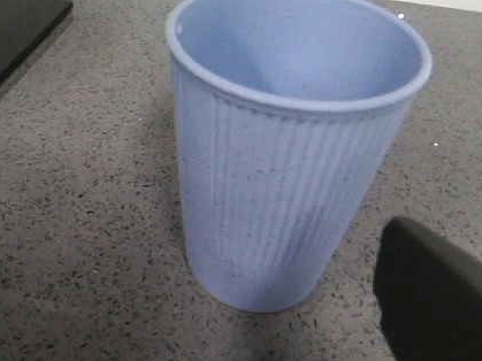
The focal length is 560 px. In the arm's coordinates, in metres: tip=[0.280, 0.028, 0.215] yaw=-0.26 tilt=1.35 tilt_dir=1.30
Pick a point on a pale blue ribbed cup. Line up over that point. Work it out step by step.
Pale blue ribbed cup: pixel (297, 78)
Spot straight below the gripper: below the image
Gap right in the image ≈ 0.048 m
Gap up in the image ≈ 0.110 m
Image right, in the arm's axes = (cos(yaw), sin(yaw)) = (cos(-0.26), sin(-0.26)) = (0.966, -0.257)
Image up, in the arm's axes = (-sin(yaw), cos(yaw)) = (0.257, 0.966)
Move = gap right * image right + gap up * image up = 0.048 * (0.966, -0.257) + 0.110 * (0.257, 0.966) = (0.075, 0.094) m
Target = tip + move = (0.280, 0.028) + (0.075, 0.094) = (0.355, 0.122) m
Distance to move = sqrt(0.075^2 + 0.094^2) = 0.120 m
Already lined up (within 0.02 m)? 0.120 >= 0.02, so no
